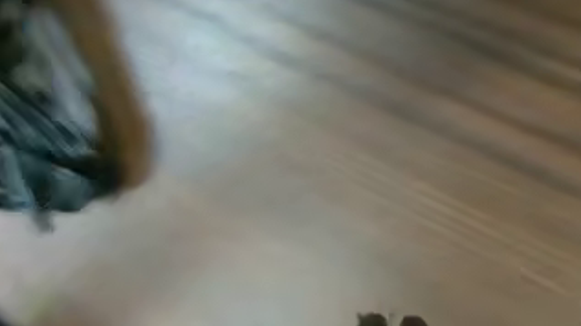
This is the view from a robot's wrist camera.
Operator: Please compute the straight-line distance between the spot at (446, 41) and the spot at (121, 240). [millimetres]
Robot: 183 millimetres
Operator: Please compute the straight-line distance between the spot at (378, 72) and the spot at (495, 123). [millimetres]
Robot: 26 millimetres
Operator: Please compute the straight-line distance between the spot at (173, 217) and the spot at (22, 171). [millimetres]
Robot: 55 millimetres
